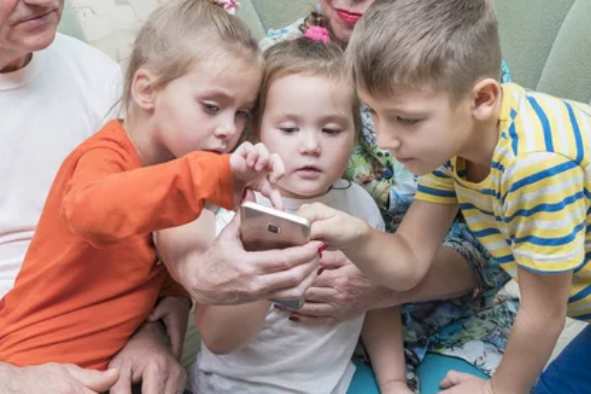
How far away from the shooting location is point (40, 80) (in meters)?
1.72

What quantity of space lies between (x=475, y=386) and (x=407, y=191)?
0.35m

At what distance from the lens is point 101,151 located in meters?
1.51

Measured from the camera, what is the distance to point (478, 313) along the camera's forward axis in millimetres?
1900

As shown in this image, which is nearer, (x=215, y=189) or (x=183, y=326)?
(x=215, y=189)

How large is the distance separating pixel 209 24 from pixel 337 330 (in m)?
0.55

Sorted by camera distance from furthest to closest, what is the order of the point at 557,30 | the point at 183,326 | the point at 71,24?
the point at 557,30, the point at 71,24, the point at 183,326

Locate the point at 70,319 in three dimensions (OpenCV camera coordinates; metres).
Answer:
(-0.34, 0.19, 1.53)

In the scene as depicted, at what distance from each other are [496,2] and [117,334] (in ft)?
4.65

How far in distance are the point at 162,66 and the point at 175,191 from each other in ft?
0.98

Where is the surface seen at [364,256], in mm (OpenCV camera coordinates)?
(102, 89, 1521)

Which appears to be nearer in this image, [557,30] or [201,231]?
[201,231]

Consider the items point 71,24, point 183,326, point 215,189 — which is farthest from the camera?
point 71,24

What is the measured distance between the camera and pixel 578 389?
1748mm

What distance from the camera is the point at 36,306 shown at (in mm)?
1526

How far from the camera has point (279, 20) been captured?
253cm

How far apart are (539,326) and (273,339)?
16.5 inches

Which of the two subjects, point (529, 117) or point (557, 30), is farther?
point (557, 30)

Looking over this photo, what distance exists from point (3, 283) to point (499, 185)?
2.68ft

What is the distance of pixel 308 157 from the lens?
1.59m

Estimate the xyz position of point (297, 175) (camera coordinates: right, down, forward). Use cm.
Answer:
(0, -3, 160)

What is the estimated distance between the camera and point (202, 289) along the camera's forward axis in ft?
4.76

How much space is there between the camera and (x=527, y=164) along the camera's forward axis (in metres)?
1.41
